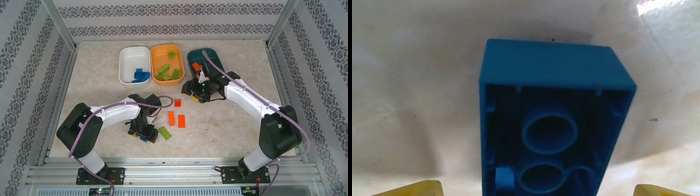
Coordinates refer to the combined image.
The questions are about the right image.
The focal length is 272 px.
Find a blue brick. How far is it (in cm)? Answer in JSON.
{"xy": [551, 157], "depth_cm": 6.9}
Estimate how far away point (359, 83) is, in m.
0.075
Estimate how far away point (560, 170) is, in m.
0.069
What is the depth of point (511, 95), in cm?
7.3
